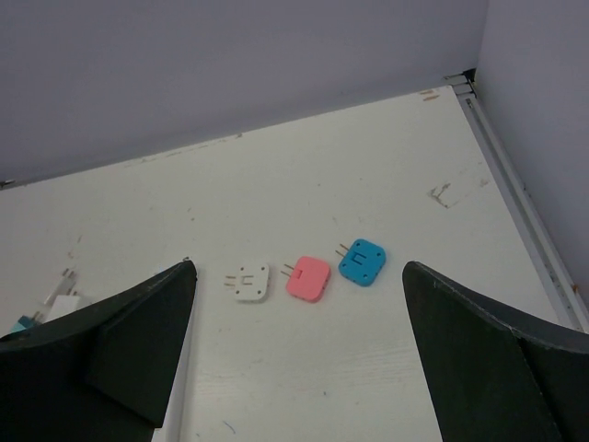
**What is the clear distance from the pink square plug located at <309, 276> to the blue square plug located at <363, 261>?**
0.011 metres

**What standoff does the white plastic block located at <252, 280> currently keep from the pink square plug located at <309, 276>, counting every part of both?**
0.025 metres

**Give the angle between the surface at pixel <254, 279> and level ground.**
0 deg

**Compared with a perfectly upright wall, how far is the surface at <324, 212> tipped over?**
90 deg

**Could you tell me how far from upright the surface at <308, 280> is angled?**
89 deg

